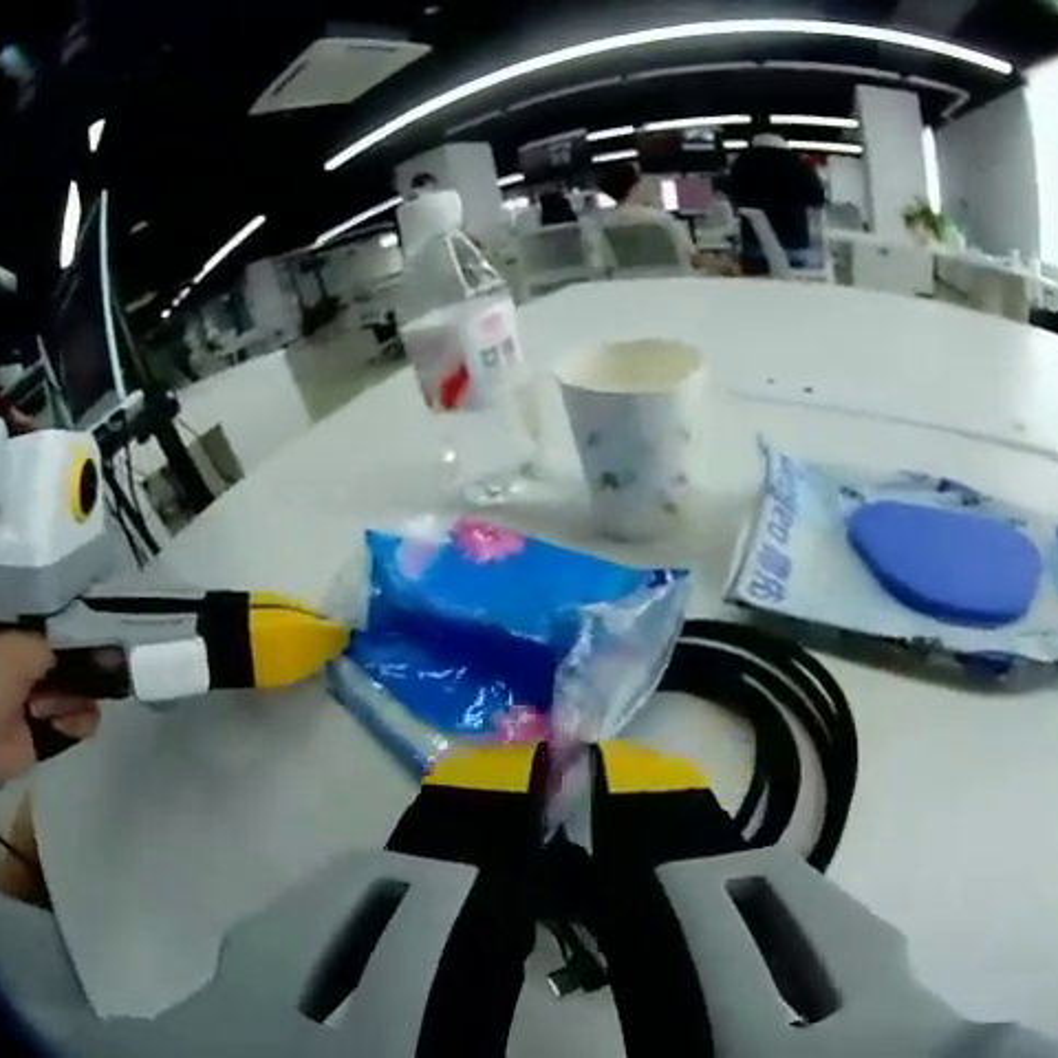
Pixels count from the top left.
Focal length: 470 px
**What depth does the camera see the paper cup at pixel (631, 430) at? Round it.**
18 cm

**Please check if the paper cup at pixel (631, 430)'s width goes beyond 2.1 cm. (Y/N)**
Y

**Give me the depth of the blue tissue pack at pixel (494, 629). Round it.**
15 cm

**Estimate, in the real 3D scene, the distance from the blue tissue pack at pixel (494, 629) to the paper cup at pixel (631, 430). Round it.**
9 cm

